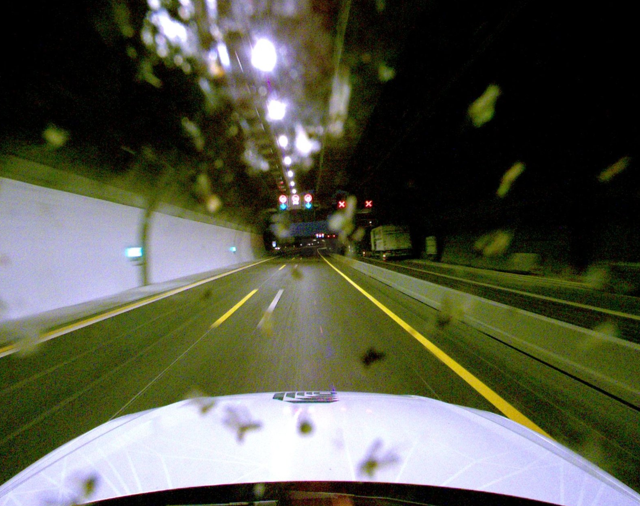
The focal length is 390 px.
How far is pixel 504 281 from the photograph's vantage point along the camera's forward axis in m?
15.2

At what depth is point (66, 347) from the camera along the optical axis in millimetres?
5947

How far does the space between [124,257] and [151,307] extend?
15.5 feet

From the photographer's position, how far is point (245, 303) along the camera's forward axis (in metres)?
10.6

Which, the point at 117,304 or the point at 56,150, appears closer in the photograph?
the point at 56,150

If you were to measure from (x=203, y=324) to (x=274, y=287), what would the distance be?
679cm

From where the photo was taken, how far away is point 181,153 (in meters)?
15.0

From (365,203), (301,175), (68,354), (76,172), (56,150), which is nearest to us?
(68,354)

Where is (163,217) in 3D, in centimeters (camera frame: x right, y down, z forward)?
(-702, -155, 1698)

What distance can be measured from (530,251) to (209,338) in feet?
55.5

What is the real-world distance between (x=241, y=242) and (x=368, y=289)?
87.8 ft

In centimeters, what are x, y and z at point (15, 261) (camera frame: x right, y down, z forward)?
(-681, 18, 839)

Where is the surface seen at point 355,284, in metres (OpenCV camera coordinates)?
(1.31, 1.18, 15.30)

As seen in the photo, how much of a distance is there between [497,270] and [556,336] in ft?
51.2

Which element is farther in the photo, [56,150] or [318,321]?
[56,150]

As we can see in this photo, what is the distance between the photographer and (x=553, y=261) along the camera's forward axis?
55.4 feet

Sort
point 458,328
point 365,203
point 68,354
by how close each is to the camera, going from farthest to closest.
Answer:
point 365,203, point 458,328, point 68,354

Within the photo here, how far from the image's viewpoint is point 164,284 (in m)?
15.4

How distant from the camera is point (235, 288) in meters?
14.1

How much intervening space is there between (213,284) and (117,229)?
168 inches

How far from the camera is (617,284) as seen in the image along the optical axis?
1115 centimetres

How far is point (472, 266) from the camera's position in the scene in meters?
22.5

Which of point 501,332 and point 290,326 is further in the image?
point 290,326
